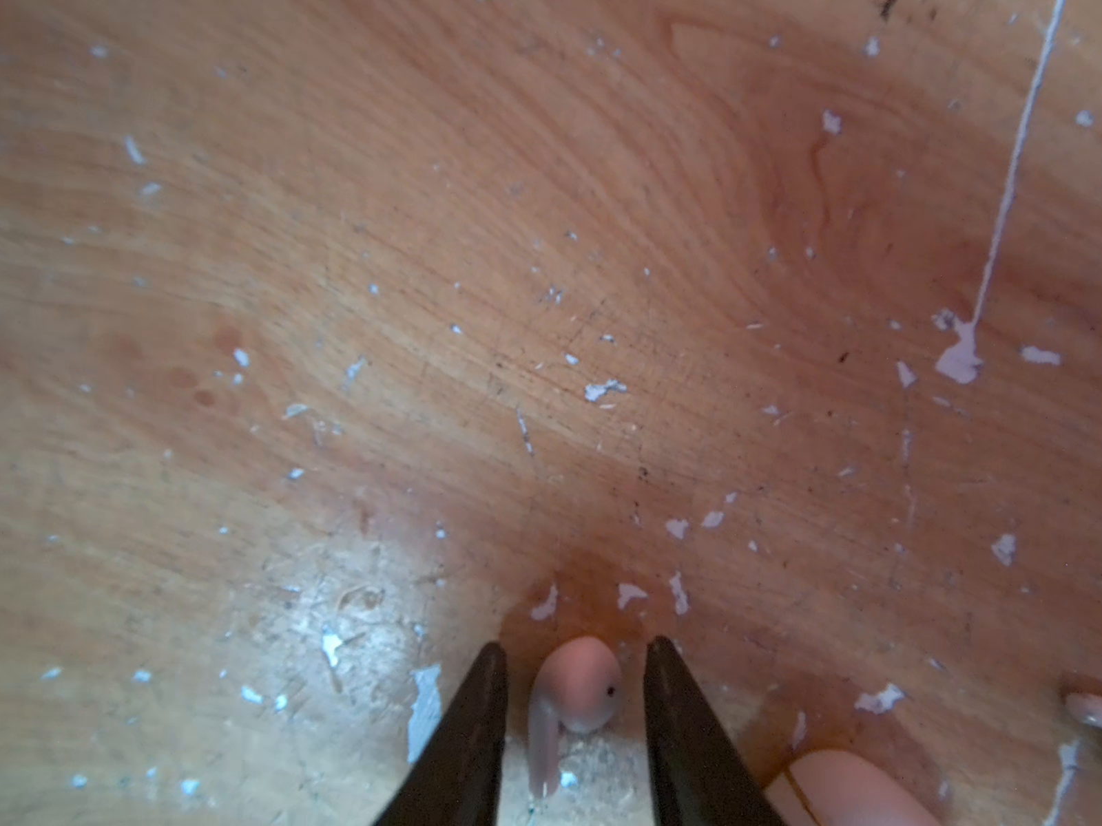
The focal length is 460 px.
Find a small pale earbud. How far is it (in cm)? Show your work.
Position in the image: (577, 683)
Endpoints: (528, 754), (608, 647)
Size in the image = sqrt((608 - 528)**2 + (754 - 647)**2) = 134 px
Physical size ~ 2.8 cm
Depth = focal length * physical size / size in the image = 460 * 2.8 / 134 = 9.6 cm
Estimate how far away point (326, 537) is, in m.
0.10
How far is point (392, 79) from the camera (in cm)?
9.5
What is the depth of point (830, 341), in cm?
10.5
